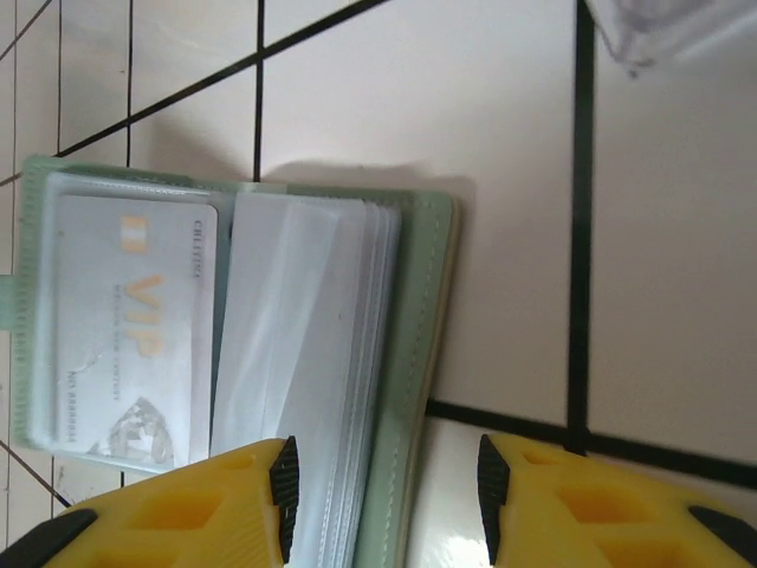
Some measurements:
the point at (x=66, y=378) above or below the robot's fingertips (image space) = Above
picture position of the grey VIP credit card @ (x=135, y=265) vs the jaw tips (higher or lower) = Higher
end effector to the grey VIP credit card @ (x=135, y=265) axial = 0.065 m
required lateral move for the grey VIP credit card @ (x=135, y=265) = Left
